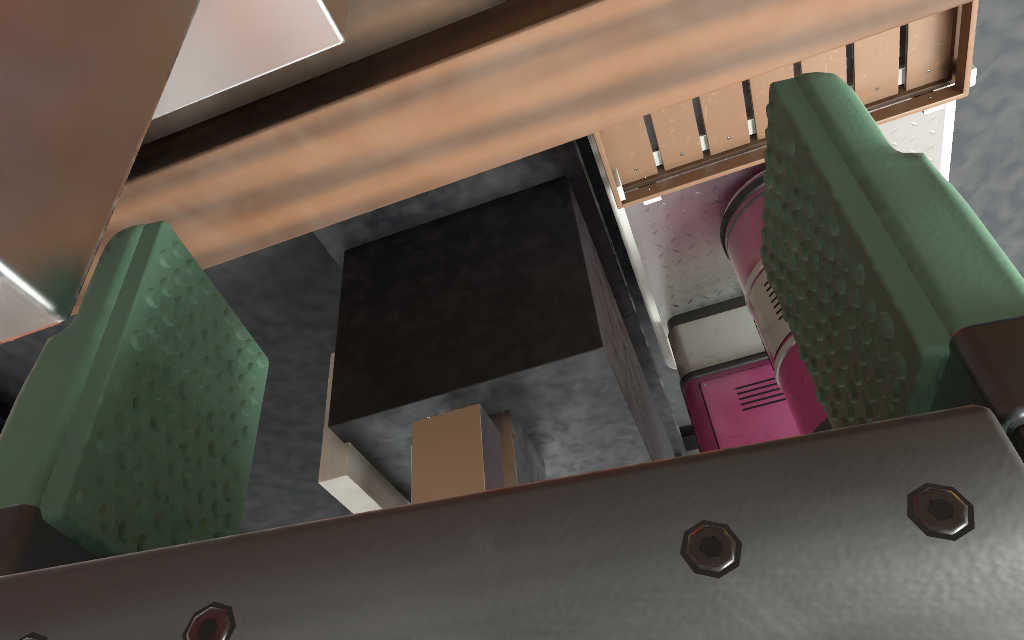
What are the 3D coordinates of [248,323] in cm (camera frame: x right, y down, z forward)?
(-59.9, 0.8, 173.3)

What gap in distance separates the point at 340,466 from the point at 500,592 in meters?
1.162

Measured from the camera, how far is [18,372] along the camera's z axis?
179.2 cm

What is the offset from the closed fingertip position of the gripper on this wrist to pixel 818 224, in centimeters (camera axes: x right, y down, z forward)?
(4.5, 0.1, -3.1)

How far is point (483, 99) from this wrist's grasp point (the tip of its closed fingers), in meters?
0.215

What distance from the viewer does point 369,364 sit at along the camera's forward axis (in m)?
1.220

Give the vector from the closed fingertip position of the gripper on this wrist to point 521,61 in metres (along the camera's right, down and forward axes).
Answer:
(0.009, -0.094, 0.187)

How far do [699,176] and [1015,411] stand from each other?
1.121 m

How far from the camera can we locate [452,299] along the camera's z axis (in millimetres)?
1248

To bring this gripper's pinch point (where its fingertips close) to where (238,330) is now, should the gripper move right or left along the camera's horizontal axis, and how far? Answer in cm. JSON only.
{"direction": "left", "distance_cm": 4.4}

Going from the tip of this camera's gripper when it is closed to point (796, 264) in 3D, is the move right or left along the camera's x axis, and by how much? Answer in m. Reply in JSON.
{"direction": "right", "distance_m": 0.047}

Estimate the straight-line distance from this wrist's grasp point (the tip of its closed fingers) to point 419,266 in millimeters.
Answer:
1211

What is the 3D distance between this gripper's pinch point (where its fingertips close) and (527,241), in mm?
1148

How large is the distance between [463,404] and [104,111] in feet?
3.375

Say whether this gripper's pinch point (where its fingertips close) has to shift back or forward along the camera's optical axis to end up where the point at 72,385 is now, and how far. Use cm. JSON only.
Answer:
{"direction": "back", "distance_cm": 3.1}

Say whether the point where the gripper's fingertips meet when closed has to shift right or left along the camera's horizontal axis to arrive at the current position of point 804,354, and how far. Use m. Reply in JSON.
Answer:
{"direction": "right", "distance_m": 0.051}

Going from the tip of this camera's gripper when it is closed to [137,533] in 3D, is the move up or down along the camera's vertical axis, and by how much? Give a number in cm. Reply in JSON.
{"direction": "down", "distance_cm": 4.1}

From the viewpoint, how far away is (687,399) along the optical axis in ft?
4.397

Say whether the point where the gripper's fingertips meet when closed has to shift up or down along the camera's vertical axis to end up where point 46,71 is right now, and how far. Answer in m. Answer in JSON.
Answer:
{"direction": "up", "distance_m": 0.027}

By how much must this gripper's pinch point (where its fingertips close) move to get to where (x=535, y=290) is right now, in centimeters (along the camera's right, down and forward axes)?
(4.2, -3.3, 106.5)
